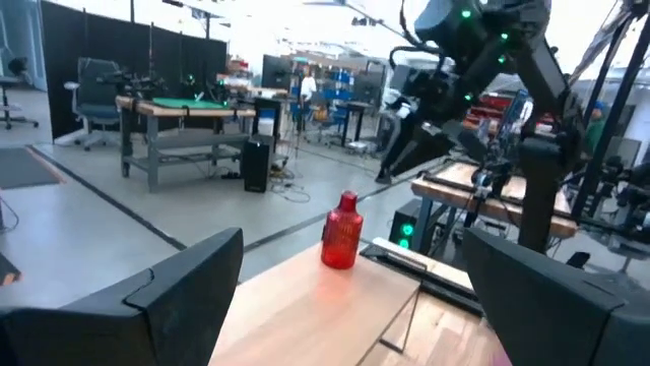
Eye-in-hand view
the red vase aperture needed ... 5.9 centimetres.
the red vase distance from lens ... 52.8 centimetres.
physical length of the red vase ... 13.2 centimetres.
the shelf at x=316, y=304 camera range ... 45.2 centimetres.
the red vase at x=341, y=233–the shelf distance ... 12.2 centimetres.
